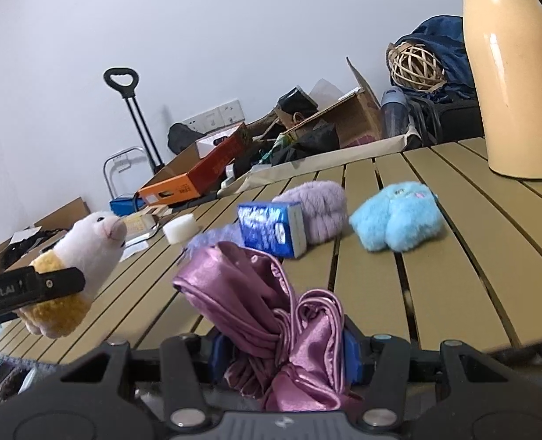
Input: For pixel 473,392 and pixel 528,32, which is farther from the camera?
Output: Pixel 528,32
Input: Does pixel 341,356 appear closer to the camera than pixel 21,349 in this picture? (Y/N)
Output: Y
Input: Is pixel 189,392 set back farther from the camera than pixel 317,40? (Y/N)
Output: N
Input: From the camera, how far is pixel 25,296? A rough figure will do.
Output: About 137 mm
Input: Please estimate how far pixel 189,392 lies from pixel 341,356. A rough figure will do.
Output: About 59 mm
